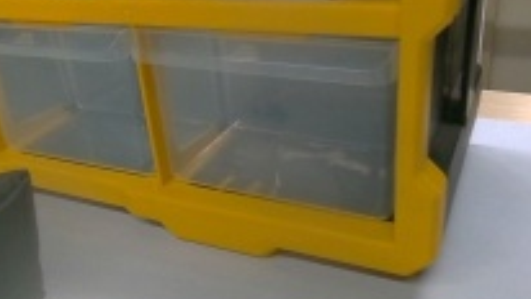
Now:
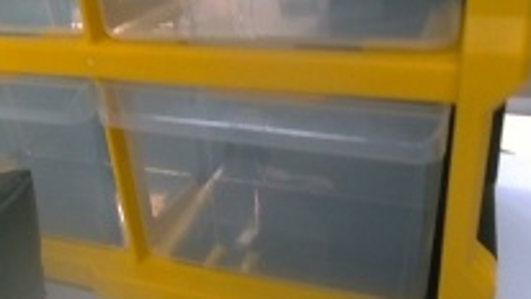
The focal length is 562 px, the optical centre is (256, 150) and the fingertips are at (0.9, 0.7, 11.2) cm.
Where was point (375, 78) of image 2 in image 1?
[341, 19]
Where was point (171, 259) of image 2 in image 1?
[190, 182]
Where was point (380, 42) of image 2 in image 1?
out of view
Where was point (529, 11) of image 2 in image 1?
out of view
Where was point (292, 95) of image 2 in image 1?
[282, 36]
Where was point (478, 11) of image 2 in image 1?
out of view
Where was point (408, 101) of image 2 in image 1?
[367, 38]
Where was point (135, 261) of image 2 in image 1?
[160, 183]
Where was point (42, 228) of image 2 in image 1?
[88, 158]
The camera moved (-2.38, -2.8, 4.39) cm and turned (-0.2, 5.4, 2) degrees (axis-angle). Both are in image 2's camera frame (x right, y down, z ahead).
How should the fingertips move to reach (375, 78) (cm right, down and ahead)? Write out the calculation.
In image 1: (341, 19)
Lens distortion: small
With the camera's turn undone = (341, 19) rotated by (0.2, -5.4, -2) degrees = (283, 16)
Parallax in x = 283 - 375 = -92 px
Pixels from centre = 283 - 256 = 27 px
Depth = (focal length × move right - pixels from centre × move ahead) / parallax = (562 × (-2.38) - 27 × 4.39) / (-92) = (-1337.56 - 118.53) / (-92) = -1456.09 / (-92) = 15.8 cm
Right of the camera = (x - centre x) × depth / focal length = (375 - 256) × 15.8 / 562 = 3.3 cm
Down from the camera = (y - centre y) × depth / focal length = (78 - 150) × 15.8 / 562 = -2.0 cm
From the fingertips = (right, down, depth) - fingertips = (3.3, -2.0, 15.8) - (0.9, 0.7, 11.2) = (2.4, -2.7, 4.6) cm
Between the fingers? no
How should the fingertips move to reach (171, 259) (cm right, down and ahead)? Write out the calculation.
In image 1: (190, 182)
Lens distortion: small
With the camera's turn undone = (190, 182) rotated by (0.2, -5.4, -2) degrees = (137, 184)
Parallax in y = 184 - 259 = -75 px
Pixels from centre = 184 - 150 = 34 px
Depth = (focal length × move down - pixels from centre × move ahead) / parallax = (562 × (-2.8) - 34 × 4.39) / (-75) = (-1573.6 - 149.26) / (-75) = -1722.86 / (-75) = 23.0 cm
Right of the camera = (x - centre x) × depth / focal length = (171 - 256) × 23.0 / 562 = -3.5 cm
Down from the camera = (y - centre y) × depth / focal length = (259 - 150) × 23.0 / 562 = 4.5 cm
From the fingertips = (right, down, depth) - fingertips = (-3.5, 4.5, 23.0) - (0.9, 0.7, 11.2) = (-4.4, 3.8, 11.8) cm
Between the fingers? no
